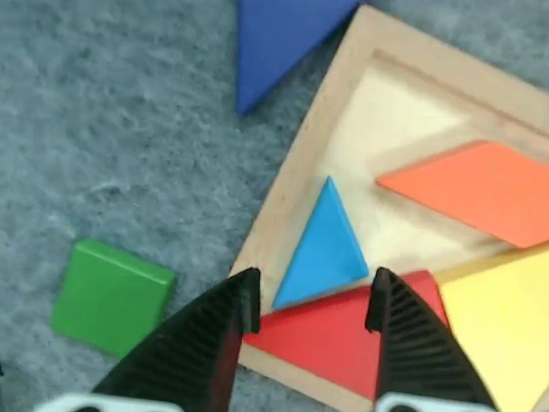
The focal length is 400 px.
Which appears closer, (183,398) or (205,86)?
(183,398)

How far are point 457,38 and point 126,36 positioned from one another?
0.334ft

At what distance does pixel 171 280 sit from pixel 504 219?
0.353 ft

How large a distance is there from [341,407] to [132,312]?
0.08m

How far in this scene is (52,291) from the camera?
0.15 m

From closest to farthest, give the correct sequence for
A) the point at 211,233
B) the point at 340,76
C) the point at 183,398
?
the point at 183,398
the point at 340,76
the point at 211,233

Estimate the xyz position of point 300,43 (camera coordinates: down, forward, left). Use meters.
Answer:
(-0.047, 0.117, -0.007)

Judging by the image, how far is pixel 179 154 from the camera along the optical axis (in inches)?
5.37

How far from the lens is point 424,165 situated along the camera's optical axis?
119 millimetres

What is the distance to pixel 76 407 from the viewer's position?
0.237 feet

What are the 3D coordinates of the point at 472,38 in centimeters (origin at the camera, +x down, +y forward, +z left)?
(-5.0, 11.9, -5.9)

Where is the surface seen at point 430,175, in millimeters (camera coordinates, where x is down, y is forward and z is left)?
(-9, 119, -46)

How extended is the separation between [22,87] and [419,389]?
147 millimetres

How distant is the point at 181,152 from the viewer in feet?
0.45

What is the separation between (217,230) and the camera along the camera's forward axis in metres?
0.14

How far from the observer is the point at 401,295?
105mm

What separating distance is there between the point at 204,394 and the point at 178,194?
7.4cm

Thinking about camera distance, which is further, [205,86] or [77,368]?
[77,368]

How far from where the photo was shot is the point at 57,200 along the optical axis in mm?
145

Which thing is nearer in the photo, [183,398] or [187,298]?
[183,398]

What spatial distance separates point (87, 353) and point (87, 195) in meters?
0.06

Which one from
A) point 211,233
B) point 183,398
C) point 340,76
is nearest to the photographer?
point 183,398

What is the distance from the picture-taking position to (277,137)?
0.13m
